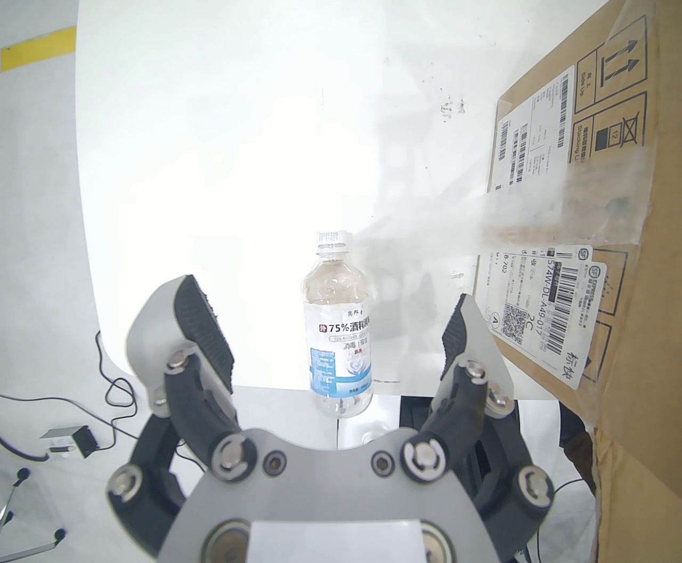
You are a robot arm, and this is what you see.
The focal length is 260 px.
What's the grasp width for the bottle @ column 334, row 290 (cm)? 5.7 centimetres
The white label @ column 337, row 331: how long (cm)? 8.4 centimetres
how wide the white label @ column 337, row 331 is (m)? 0.055 metres
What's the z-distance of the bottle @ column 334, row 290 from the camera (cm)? 21.5 centimetres
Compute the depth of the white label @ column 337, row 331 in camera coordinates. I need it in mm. 215 millimetres
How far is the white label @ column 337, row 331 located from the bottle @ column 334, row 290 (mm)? 35 millimetres
